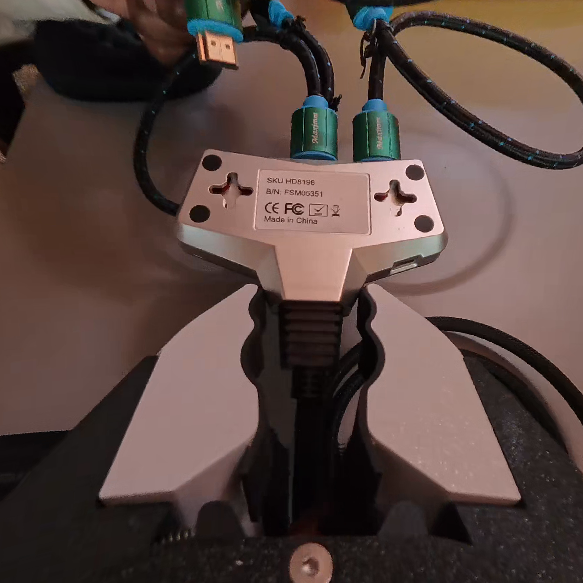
[request] Is the point at 153,350 nearer to the camera than the point at 30,141, or the other way round? Reply in plain English.
[reply] I'd say the point at 153,350.
[request] Compare the depth of the point at 397,411 and the point at 158,2; which is closer to the camera? Reply in plain English.
[reply] The point at 397,411 sits closer.
[request] Give me the depth of the point at 441,297. Reply in plain English.
[reply] It's about 19.5cm away.
[request] Give the depth of the point at 463,158 relative to the camera. Reply in plain English.
[reply] Estimated at 24.2cm.
[request] What distance separates the point at 441,297 from the point at 397,411? Reply in plain English.
[reply] Approximately 13.6cm.
[request] At what distance from the camera does the point at 207,224 appear? Reply in plain English.
[reply] Roughly 14.0cm from the viewpoint.
[request] What is the true 3D distance from the point at 153,350 to the point at 463,158? Reply in plain English.
[reply] Estimated: 22.3cm.
